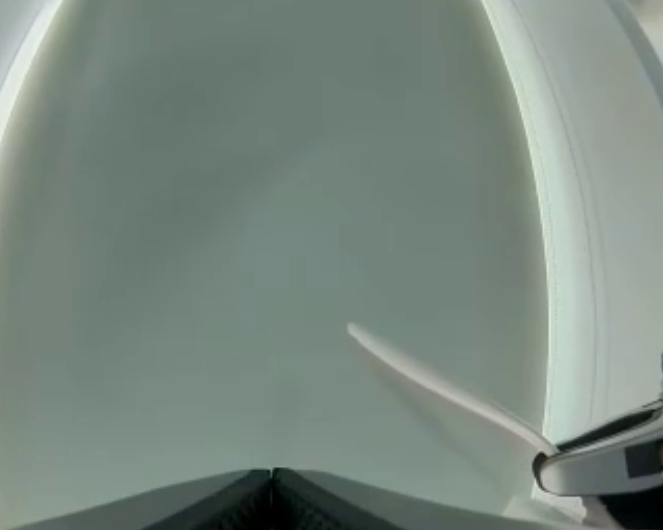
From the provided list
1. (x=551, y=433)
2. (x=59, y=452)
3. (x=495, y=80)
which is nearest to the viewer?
(x=59, y=452)

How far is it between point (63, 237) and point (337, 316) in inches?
13.26

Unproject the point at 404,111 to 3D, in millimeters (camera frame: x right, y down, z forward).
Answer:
(103, -212, 426)

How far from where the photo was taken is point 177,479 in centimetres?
26.8

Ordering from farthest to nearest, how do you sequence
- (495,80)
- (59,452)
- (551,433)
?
1. (495,80)
2. (551,433)
3. (59,452)

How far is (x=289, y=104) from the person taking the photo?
1.273 feet

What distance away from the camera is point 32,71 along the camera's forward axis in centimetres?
31.9

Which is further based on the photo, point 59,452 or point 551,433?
point 551,433

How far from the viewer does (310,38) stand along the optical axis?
0.423m

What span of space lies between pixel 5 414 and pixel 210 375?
282 mm

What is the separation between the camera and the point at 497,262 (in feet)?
1.347

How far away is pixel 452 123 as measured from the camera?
1.453 feet

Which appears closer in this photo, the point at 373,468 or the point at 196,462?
the point at 196,462

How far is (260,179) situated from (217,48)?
218 mm

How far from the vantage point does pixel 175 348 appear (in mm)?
298

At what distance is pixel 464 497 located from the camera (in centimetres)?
33.9

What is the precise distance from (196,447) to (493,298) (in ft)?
1.335

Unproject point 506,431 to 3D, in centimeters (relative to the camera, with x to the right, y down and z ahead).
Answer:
(24.3, 21.2, 36.8)

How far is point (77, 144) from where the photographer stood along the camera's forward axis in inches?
12.41

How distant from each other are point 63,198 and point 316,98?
1.121 ft

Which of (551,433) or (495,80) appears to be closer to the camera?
(551,433)

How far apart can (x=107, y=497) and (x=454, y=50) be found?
81.6cm

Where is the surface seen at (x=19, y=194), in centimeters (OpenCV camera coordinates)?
(-38.7, -11.0, 28.5)
